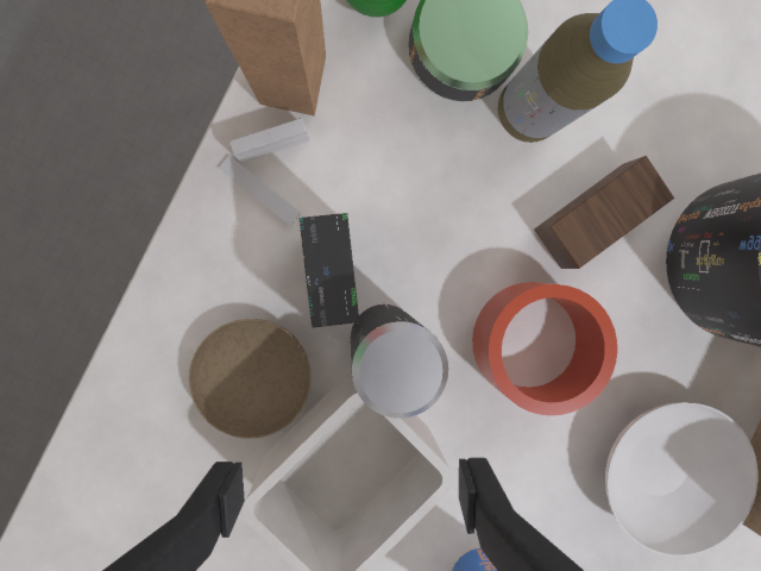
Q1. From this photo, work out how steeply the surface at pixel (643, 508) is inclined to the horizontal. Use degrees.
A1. 31

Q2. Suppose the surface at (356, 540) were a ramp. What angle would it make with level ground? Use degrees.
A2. 90

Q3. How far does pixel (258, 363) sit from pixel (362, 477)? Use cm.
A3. 12.1

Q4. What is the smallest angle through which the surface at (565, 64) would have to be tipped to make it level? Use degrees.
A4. 65

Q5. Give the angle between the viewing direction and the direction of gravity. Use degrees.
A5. 4

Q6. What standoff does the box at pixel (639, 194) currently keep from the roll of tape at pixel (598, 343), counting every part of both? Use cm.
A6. 1.6

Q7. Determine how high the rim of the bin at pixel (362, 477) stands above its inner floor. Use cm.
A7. 7.4

